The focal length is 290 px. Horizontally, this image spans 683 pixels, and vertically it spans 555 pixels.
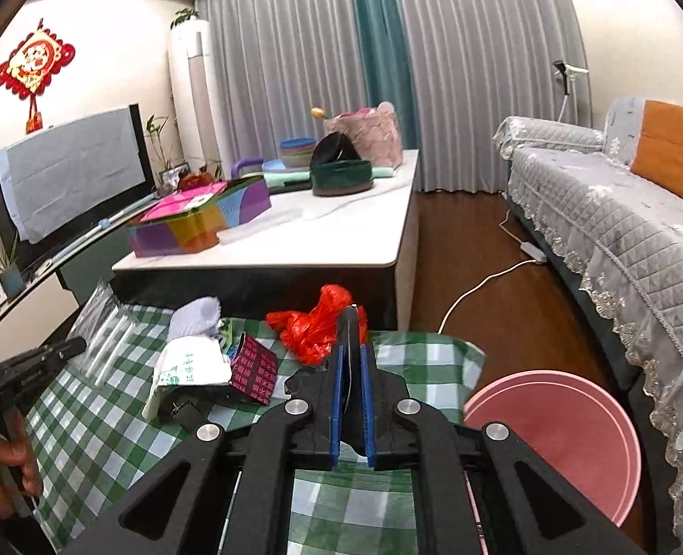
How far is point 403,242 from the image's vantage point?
14.98 inches

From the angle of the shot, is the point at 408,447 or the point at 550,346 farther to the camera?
the point at 550,346

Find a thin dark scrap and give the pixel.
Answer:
[349, 332]

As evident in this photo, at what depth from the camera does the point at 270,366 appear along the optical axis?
0.315 m

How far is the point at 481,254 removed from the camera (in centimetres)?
113.0

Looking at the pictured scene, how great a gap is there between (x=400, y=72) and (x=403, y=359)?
203.5 cm

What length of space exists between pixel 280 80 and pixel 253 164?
4.946ft

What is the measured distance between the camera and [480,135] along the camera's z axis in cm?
170.7

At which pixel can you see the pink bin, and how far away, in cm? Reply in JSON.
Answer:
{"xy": [552, 439], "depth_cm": 28.4}

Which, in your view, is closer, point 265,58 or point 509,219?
point 509,219

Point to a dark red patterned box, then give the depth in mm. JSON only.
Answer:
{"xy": [256, 378], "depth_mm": 289}

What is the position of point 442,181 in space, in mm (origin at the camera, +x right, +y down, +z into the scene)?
(761, -734, 1986)

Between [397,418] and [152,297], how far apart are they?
22.20 inches

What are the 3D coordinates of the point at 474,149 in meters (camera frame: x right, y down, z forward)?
(0.963, -0.941, 1.774)

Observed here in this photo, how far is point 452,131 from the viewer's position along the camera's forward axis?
69.49 inches

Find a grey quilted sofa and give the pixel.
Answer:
(631, 238)

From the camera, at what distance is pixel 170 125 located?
5.474ft

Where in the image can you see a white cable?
(490, 277)

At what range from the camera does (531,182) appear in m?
1.004

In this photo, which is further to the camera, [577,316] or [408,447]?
[577,316]

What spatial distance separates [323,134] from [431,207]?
39.41 inches

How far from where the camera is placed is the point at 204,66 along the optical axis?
1513 mm
